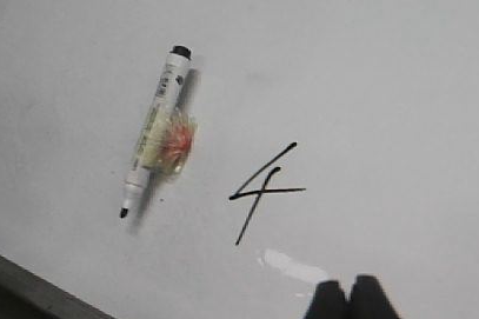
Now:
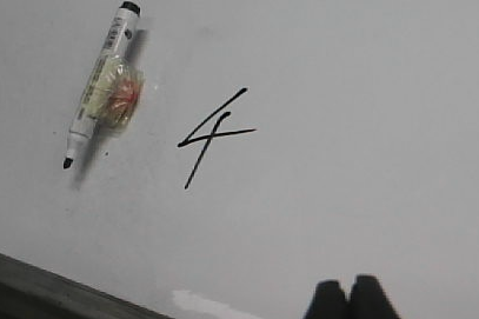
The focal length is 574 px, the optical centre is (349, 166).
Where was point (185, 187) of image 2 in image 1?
[236, 244]
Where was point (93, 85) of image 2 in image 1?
[146, 135]
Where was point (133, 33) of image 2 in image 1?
[185, 77]
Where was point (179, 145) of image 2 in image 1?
[230, 198]
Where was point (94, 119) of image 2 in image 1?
[149, 169]
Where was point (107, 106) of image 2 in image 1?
[161, 155]
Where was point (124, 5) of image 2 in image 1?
[174, 50]
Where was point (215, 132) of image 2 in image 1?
[265, 188]
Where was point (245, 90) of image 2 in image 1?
[295, 144]
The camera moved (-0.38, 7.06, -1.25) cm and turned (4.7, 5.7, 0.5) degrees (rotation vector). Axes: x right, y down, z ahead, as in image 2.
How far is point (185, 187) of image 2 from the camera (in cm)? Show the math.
Match in image 1: (236, 244)
Lens distortion: small
With the camera's turn undone = (236, 244) rotated by (-4.7, -5.7, -0.5) degrees = (174, 297)
Disparity in y = 297 - 187 = 110 px
Pixels from centre = 297 - 166 = 131 px
Depth = (focal length * move down - pixels from centre * move ahead) / disparity = (574 * 7.06 - 131 * (-1.25)) / 110 = (4052.44 - (-163.75)) / 110 = 4216.19 / 110 = 38.3 cm
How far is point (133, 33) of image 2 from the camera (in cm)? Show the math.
Match in image 1: (185, 77)
Lens distortion: small
With the camera's turn undone = (185, 77) rotated by (-4.7, -5.7, -0.5) degrees = (122, 124)
Disparity in y = 124 - 33 = 91 px
Pixels from centre = 124 - 166 = -42 px
Depth = (focal length * move down - pixels from centre * move ahead) / disparity = (574 * 7.06 - (-42) * (-1.25)) / 91 = (4052.44 - 52.5) / 91 = 3999.94 / 91 = 44.0 cm
